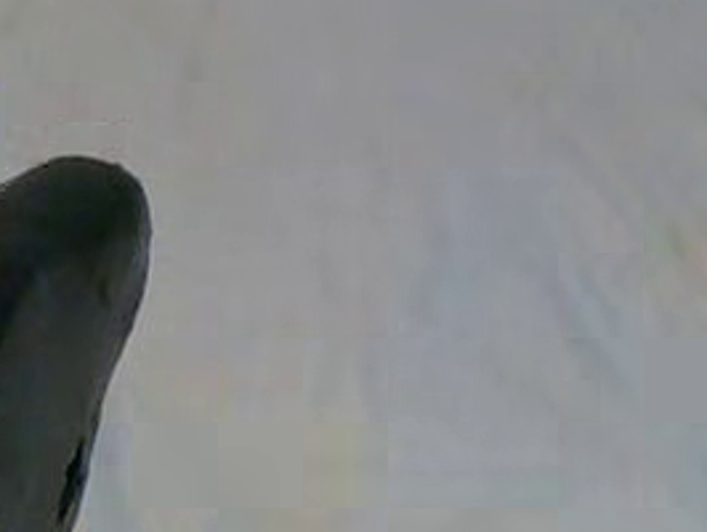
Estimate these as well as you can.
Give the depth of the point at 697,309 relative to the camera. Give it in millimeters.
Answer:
~442 mm
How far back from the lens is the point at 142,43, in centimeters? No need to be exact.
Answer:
~58 cm
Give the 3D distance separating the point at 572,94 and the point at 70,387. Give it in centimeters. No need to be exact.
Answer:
~55 cm
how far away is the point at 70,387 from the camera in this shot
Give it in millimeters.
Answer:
~86 mm
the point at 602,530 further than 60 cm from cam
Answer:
no
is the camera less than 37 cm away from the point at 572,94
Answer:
no
